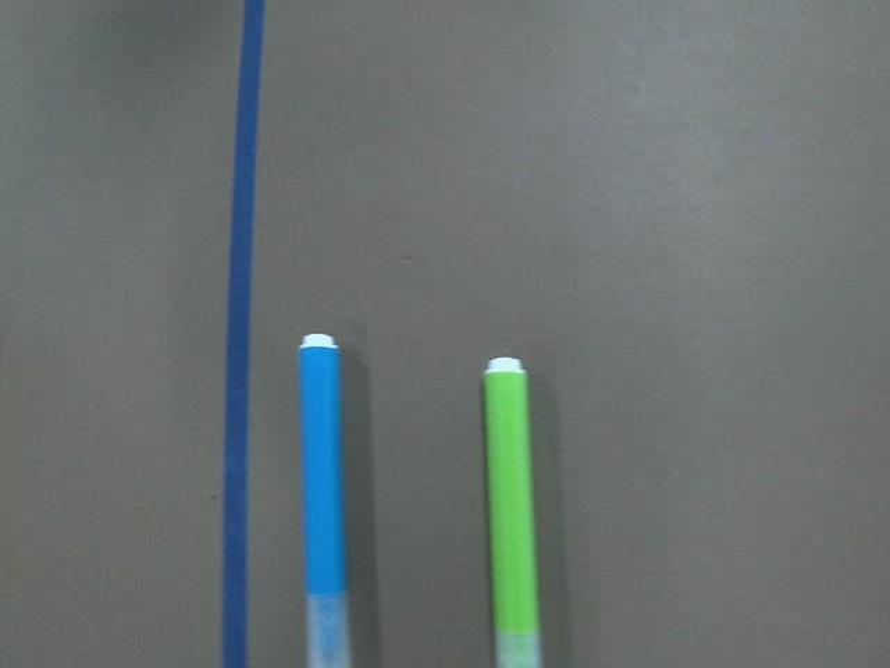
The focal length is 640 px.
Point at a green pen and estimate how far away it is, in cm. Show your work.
Location: (511, 504)
Endpoints: (490, 514), (533, 512)
Apparent size = sqrt((533 - 490)**2 + (514 - 512)**2) = 43 px
Physical size ~ 1.6 cm
Distance from the camera = focal length * physical size / apparent size = 640 * 1.6 / 43 = 23.8 cm
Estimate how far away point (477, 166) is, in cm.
27.5
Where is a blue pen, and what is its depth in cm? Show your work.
Location: (320, 355)
Endpoints: (305, 501), (342, 500)
Apparent size = sqrt((342 - 305)**2 + (501 - 500)**2) = 37 px
Physical size ~ 1.4 cm
Distance from the camera = focal length * physical size / apparent size = 640 * 1.4 / 37 = 24.2 cm
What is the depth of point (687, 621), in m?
0.23
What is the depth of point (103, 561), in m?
0.26
